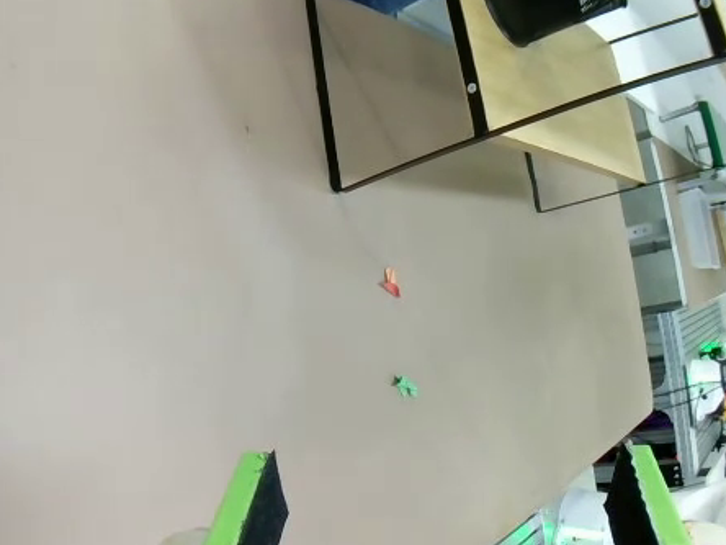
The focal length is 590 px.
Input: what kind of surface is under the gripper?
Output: a plain beige tabletop
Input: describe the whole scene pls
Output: A beige table fills most of the view, with a small red-orange piece and a small green piece lying near the middle. At the top is a thin black metal frame holding a light wooden board with a black container on it, and the gripper's green and black tips show at the bottom. Past the table's edge on the right is a cluttered room with white and grey furniture and some green-lit equipment.
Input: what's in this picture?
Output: A gripper's green and black fingertips over a beige table with two small crumpled-looking bits, one reddish and one green, near a black metal-framed stand with a wooden board.
Input: For the log: distance between the shelf at (574,71) and pixel (510,40)? Answer in millimetres.
Output: 148 mm
